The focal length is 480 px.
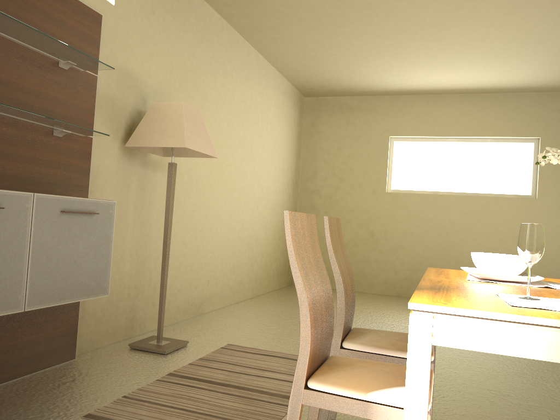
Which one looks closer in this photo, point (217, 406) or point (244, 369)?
point (217, 406)

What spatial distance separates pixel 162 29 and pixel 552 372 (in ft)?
13.1

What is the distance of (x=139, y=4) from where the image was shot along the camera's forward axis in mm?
3614

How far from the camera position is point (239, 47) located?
5324mm

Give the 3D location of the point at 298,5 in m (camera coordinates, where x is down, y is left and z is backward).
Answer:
(-1.90, -0.18, -4.51)

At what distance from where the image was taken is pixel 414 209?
712 centimetres

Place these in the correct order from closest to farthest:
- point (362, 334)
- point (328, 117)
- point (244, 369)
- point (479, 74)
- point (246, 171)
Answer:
point (362, 334), point (244, 369), point (246, 171), point (479, 74), point (328, 117)

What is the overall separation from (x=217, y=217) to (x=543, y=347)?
4093 mm

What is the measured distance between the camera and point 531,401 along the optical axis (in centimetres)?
293

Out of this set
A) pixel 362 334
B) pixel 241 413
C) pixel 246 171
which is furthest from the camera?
pixel 246 171

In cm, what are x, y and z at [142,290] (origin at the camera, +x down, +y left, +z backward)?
(64, 109, -386)

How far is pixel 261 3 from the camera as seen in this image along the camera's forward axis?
4.51m

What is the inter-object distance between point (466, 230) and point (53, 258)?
581 cm

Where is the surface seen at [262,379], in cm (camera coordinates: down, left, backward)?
(104, 11, -299)

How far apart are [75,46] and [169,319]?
237 cm

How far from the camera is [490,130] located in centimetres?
683

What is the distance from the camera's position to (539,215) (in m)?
6.58

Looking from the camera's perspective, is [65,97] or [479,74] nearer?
[65,97]

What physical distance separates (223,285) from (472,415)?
314cm

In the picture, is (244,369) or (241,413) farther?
(244,369)

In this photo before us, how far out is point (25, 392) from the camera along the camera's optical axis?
2531 mm

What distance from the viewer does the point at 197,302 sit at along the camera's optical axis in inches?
186

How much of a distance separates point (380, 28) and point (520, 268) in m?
3.58
